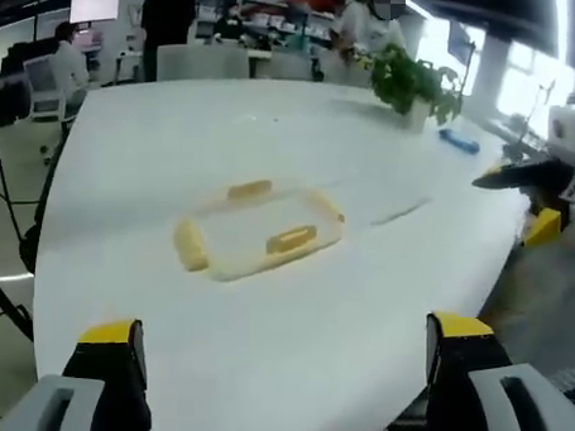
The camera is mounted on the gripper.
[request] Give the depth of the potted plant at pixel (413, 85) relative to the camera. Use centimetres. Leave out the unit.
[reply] 77.6
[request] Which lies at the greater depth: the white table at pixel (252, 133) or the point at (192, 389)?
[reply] white table at pixel (252, 133)
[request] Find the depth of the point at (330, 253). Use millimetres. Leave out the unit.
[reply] 306
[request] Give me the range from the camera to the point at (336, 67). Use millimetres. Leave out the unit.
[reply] 1615
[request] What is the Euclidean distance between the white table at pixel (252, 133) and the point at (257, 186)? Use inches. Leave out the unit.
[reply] 10.7
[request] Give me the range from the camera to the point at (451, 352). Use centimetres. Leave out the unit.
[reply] 6.9
